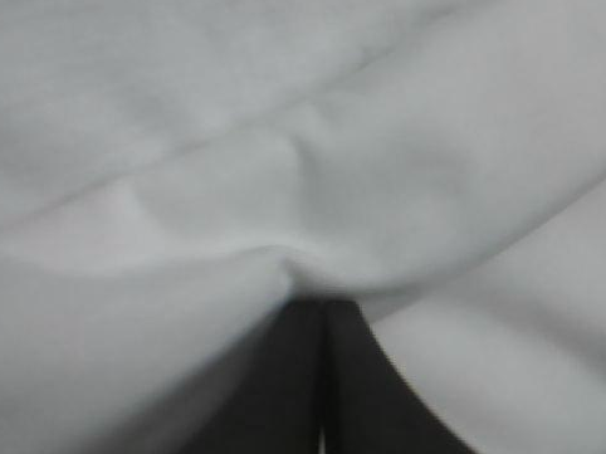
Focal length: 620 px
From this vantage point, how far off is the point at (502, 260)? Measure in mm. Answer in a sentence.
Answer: Along the camera's viewing axis, the point at (502, 260) is 154 millimeters out.
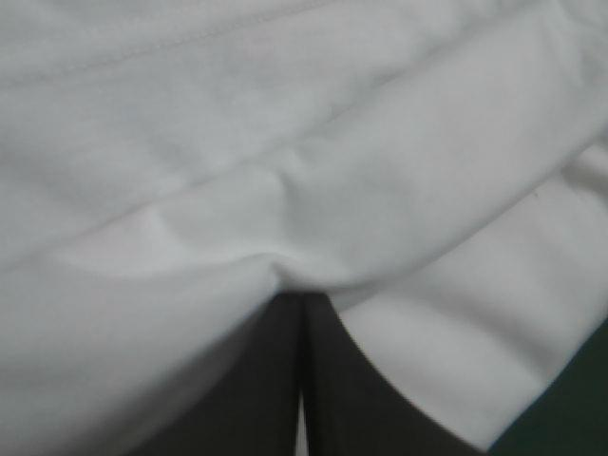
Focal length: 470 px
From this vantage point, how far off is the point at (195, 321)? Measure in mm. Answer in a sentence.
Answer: Along the camera's viewing axis, the point at (195, 321) is 106 millimeters out.
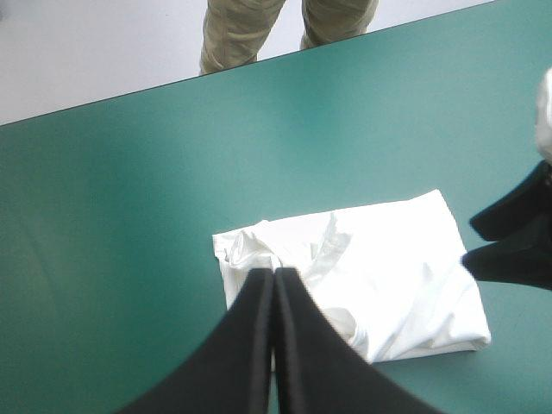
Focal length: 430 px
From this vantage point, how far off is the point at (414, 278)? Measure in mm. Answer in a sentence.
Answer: Along the camera's viewing axis, the point at (414, 278) is 464 millimeters out.
